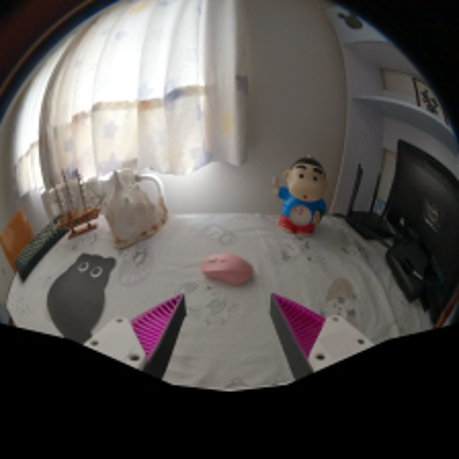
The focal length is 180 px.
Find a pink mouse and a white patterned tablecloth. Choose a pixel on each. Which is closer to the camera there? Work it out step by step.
Pink mouse: pixel (228, 269), depth ≈ 35.9 cm
White patterned tablecloth: pixel (226, 328), depth ≈ 27.7 cm
Comparison: 27.7 < 35.9
Answer: white patterned tablecloth
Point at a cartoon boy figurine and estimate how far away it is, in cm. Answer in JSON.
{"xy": [304, 199], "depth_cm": 44.0}
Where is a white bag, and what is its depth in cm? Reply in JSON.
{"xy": [134, 205], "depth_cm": 42.0}
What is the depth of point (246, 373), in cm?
20.4
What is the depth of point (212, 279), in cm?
37.1
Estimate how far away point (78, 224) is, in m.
0.44
